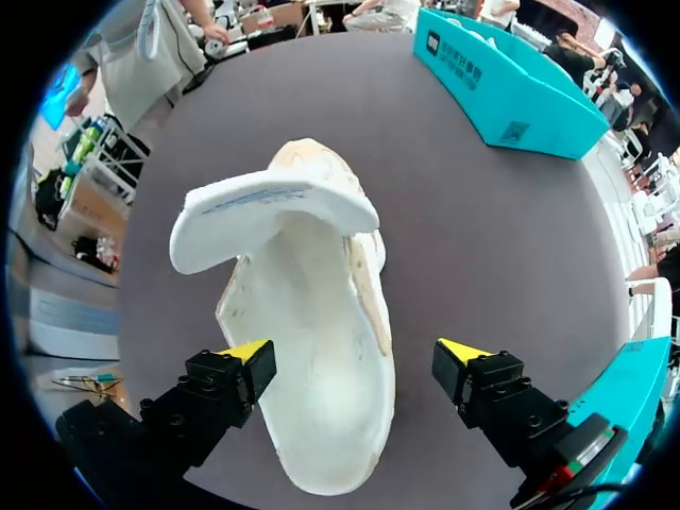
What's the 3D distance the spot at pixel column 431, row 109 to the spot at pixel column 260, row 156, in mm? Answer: ~269 millimetres
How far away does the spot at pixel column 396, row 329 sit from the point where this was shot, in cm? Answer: The camera is 20.0 centimetres from the spot at pixel column 396, row 329.
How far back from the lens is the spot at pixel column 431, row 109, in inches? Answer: About 11.1 inches from the camera.
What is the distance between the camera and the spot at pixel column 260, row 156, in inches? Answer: It's roughly 10.3 inches from the lens.
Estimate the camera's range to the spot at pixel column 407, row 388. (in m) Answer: I'd say 0.184 metres.
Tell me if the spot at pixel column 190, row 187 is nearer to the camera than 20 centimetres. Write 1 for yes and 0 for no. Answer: 0
